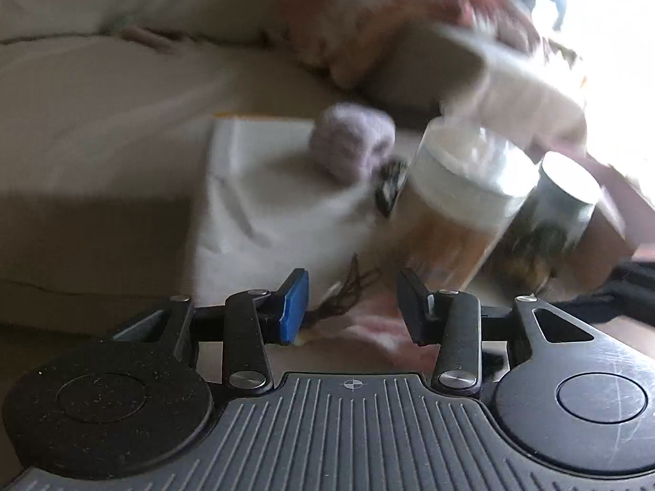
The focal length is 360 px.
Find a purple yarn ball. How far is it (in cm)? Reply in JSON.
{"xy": [351, 145], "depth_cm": 30.0}
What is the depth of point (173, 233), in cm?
38.8
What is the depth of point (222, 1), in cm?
75.4
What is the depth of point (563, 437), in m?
0.042
